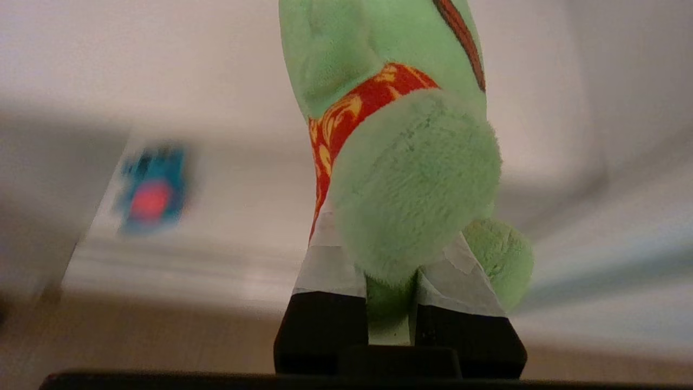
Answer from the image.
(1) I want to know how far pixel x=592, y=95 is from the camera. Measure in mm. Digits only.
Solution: 407
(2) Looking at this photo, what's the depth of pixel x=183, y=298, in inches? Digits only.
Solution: 27.6
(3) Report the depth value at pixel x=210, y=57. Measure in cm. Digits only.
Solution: 38.3
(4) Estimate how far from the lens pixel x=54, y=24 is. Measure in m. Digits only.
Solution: 0.377
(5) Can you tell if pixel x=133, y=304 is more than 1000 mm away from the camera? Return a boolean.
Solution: False
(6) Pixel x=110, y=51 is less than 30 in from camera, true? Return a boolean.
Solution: True
